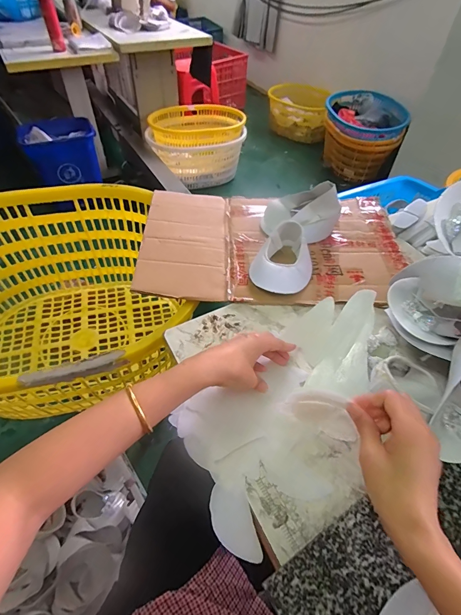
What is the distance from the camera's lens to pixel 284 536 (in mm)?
363

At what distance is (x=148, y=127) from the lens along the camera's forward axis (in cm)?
217.7

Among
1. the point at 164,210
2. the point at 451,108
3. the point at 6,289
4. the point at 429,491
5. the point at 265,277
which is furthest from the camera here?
the point at 451,108

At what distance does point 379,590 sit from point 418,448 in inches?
6.03

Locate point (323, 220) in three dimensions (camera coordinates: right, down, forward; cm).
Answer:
(18.5, -17.2, 65.5)

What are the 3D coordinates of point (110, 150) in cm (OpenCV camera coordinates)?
(-93.0, -121.3, 256.2)

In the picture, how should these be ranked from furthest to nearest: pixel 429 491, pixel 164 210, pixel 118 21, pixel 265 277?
pixel 118 21, pixel 164 210, pixel 265 277, pixel 429 491

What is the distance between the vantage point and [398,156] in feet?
6.58

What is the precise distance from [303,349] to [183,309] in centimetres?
21.4

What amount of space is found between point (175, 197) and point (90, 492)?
0.90m

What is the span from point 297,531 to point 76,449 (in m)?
0.25

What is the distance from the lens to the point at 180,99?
2392mm

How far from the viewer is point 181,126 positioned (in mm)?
2221

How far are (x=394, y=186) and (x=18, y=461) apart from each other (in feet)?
4.35

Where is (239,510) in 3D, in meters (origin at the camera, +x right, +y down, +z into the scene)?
(0.011, 0.231, 0.377)

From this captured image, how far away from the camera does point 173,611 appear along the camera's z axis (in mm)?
444

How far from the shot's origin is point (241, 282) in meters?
0.60

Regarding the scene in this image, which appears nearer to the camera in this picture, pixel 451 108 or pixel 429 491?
pixel 429 491

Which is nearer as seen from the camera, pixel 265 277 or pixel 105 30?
pixel 265 277

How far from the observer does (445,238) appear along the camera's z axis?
479 mm

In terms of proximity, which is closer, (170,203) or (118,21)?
(170,203)

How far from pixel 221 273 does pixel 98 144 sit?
1981 millimetres

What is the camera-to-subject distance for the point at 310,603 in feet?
1.03
